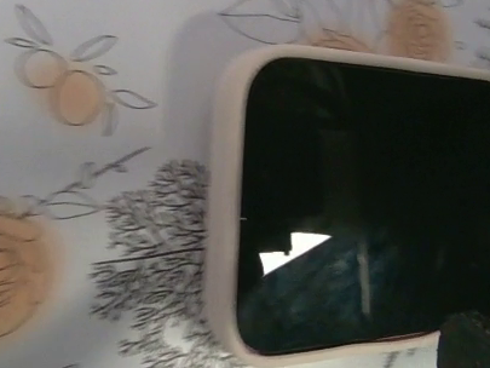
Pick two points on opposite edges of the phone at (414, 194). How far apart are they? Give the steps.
True span: about 7.5 cm
Opposite edges: (406, 347), (422, 60)
Span in pixels = sqrt((422 - 406)^2 + (347 - 60)^2) = 287 px
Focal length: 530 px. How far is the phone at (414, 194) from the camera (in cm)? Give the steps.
Depth = focal length * true span / span in pixels = 530 * 7.5 / 287 = 13.9 cm
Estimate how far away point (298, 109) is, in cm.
12.3
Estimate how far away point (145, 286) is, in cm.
12.1
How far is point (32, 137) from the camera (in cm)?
11.3
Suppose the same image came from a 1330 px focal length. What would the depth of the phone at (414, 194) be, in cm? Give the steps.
Depth = focal length * true span / span in pixels = 1330 * 7.5 / 287 = 34.8 cm
